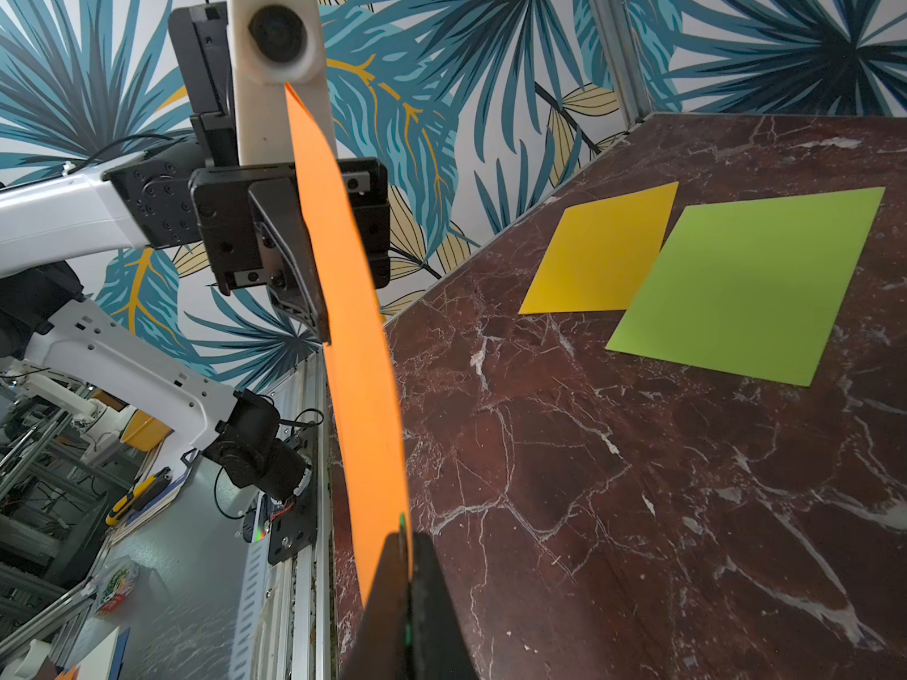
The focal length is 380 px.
How distant is the lime green document from the gripper fingertips? Use mm. -> Approximately 393 millimetres.
